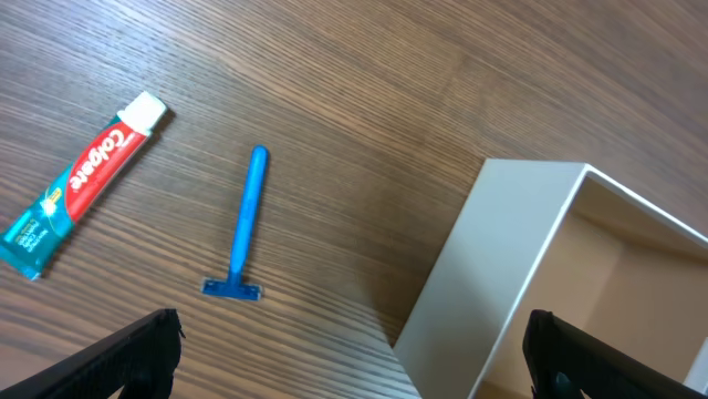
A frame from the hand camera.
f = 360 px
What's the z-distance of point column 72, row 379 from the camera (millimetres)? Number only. 61
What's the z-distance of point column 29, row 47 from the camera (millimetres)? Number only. 223
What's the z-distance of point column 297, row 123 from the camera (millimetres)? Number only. 266
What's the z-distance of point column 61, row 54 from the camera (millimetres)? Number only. 228
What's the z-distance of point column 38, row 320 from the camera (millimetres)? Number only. 245
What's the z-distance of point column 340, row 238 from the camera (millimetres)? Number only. 285
